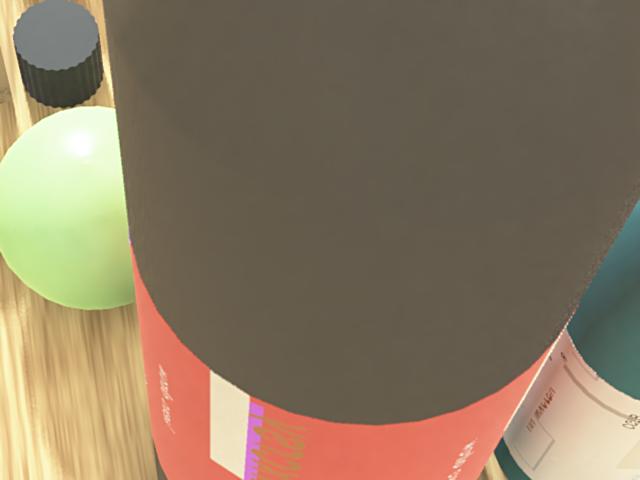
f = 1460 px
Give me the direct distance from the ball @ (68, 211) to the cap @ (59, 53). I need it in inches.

Somewhere around 3.0 inches.

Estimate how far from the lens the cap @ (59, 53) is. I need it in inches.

Approximately 17.2 inches.

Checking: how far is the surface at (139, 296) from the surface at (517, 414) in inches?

The distance is about 5.5 inches.

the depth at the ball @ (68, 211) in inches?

The depth is 15.0 inches.

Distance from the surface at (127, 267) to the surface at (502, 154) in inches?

Looks like 8.8 inches.

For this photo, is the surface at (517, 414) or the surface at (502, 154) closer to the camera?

The surface at (502, 154) is in front.

